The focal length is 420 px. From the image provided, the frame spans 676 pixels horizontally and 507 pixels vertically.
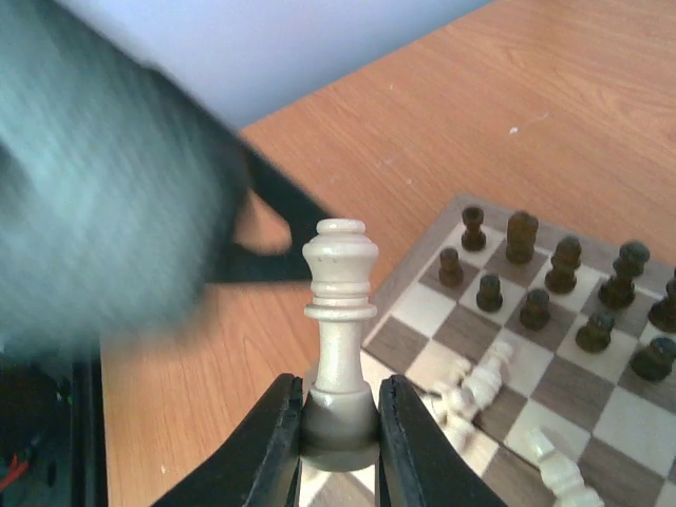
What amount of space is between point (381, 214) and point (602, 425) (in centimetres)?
21.6

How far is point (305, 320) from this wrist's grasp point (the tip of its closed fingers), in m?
0.221

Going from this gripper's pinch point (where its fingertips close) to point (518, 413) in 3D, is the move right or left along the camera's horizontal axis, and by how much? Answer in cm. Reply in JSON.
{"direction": "right", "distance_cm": 9.2}

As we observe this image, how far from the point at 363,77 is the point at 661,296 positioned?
1.288ft

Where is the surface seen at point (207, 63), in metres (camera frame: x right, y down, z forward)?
(-0.158, -0.229, 0.501)

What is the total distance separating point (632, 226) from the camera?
286 millimetres

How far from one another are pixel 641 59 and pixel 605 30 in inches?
2.64

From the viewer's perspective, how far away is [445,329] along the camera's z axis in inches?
9.93

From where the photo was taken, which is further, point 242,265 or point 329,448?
point 242,265

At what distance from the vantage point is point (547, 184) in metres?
0.329

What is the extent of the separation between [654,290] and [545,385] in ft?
0.283

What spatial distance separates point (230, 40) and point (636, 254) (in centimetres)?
47.8

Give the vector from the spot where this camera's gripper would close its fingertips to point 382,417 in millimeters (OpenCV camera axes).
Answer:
(7, -3, -22)

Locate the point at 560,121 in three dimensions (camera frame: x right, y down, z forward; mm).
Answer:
(199, -116, 366)

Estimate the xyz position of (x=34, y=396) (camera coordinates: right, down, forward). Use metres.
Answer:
(-0.223, 0.107, 0.301)

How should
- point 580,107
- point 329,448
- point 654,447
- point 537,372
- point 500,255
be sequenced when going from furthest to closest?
point 580,107, point 500,255, point 537,372, point 654,447, point 329,448

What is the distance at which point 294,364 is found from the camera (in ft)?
0.966

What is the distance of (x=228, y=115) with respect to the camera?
21.75 inches

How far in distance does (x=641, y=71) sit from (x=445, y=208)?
25.0 centimetres

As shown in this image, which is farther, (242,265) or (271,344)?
(271,344)

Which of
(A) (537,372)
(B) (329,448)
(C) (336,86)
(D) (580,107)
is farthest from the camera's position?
(C) (336,86)

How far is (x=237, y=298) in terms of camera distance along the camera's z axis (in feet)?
1.136

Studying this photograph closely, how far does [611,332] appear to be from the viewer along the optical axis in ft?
0.680

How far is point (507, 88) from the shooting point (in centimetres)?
41.6

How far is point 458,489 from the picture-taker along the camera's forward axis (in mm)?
51

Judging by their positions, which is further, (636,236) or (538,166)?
(538,166)

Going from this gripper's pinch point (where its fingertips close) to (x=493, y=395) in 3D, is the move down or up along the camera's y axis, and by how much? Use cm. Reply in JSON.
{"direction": "down", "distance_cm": 4.2}
